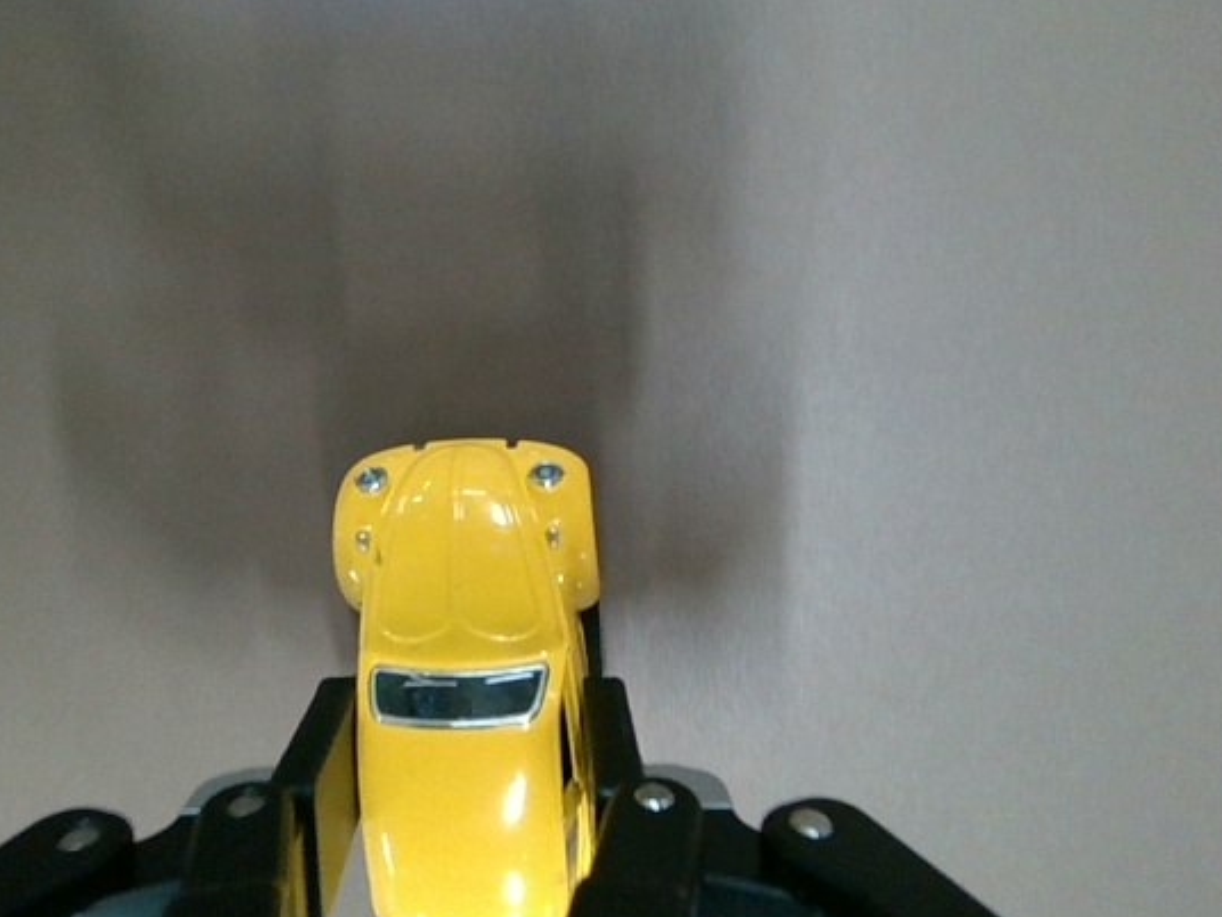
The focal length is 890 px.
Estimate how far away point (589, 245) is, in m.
0.161
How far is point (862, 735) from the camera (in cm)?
17.1
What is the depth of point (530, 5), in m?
0.155
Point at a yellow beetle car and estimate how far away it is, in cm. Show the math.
Pixel: (463, 694)
Opposite edges: (361, 691), (580, 691)
Apparent size = 580 − 361 = 219 px
Physical size ≈ 3.4 cm
Depth = focal length × physical size / apparent size = 890 × 3.4 / 219 = 13.8 cm
